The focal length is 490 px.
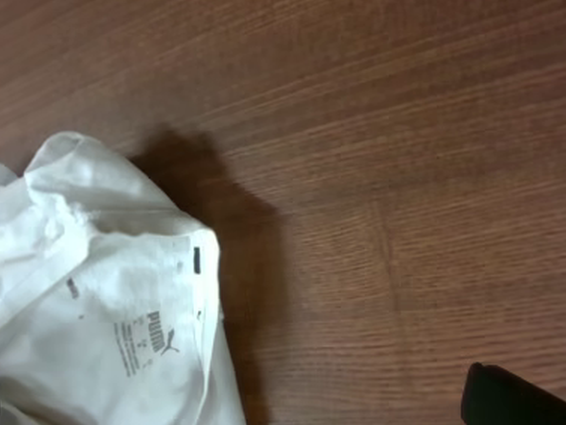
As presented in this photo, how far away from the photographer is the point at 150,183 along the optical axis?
251 mm

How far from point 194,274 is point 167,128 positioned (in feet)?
0.309

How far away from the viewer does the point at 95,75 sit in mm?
303

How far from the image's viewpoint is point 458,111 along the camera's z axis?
23.7cm

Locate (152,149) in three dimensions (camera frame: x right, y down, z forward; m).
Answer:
(-0.080, -0.039, 0.292)

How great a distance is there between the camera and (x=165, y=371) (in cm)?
25.4

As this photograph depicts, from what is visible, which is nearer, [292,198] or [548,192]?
[548,192]

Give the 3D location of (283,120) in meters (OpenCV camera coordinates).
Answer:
(0.000, -0.050, 0.265)

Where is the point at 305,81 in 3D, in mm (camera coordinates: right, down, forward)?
(12, -69, 260)

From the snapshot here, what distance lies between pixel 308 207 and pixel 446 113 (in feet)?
0.269

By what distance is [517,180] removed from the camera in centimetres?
23.1

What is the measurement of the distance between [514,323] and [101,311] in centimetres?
20.2

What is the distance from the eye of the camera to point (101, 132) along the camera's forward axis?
0.303 metres

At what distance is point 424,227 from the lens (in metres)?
0.244

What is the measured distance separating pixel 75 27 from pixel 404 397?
29.5 centimetres

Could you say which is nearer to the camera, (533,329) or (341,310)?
(533,329)

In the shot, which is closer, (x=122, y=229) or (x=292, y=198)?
(x=122, y=229)

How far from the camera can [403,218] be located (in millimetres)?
247

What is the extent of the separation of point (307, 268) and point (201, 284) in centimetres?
5.7

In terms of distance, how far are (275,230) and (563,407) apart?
7.81 inches

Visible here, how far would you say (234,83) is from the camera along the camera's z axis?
0.894 feet
